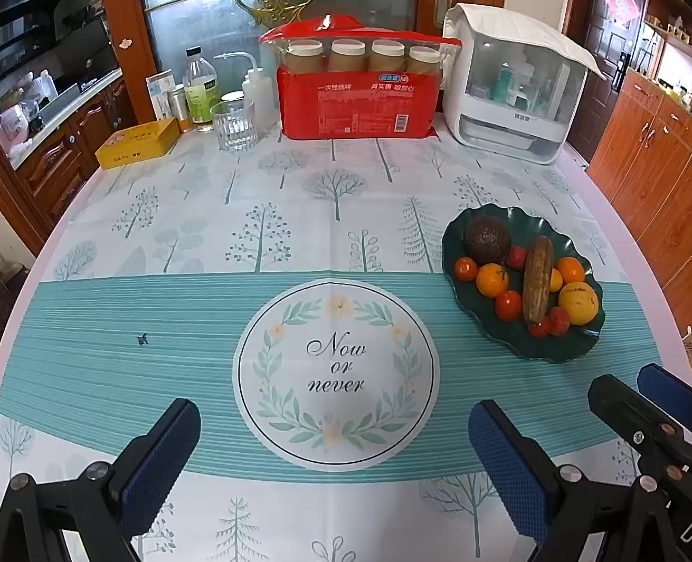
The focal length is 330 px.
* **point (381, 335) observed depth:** 0.328 m
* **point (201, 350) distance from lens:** 0.309 m
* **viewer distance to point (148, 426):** 0.254 m
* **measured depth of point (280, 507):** 0.221 m
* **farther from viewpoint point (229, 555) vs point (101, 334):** Point (101, 334)
